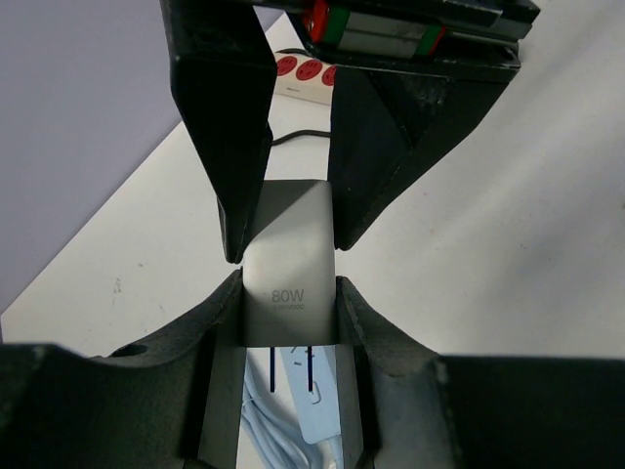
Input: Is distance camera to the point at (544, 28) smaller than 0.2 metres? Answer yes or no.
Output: no
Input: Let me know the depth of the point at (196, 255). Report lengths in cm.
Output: 50.2 centimetres
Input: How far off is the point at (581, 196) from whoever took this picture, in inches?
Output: 12.6 inches
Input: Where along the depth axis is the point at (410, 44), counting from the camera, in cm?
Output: 8.4 centimetres
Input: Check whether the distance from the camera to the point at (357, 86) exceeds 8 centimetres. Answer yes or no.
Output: yes
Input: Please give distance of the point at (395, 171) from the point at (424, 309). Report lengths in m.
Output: 0.253 metres
